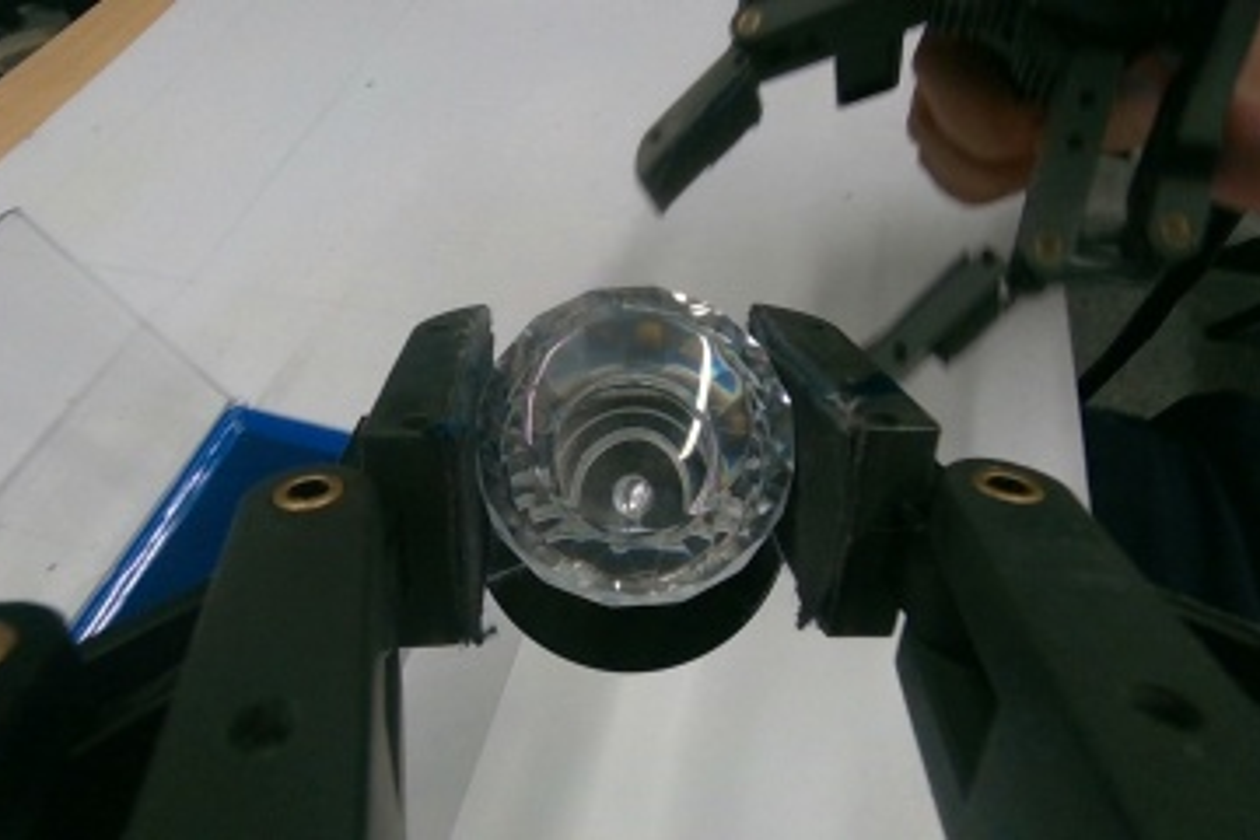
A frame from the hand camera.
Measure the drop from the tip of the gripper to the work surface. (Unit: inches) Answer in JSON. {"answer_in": 5.1}
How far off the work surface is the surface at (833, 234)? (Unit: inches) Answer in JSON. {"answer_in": 0.0}
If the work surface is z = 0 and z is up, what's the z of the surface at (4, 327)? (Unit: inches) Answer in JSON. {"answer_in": 2.8}
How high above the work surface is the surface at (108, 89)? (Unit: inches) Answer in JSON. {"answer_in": 0.0}
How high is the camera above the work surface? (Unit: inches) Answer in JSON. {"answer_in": 8.4}
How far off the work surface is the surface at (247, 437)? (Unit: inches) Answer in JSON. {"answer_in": 0.6}
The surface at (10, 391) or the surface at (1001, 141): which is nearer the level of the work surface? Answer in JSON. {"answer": "surface at (10, 391)"}
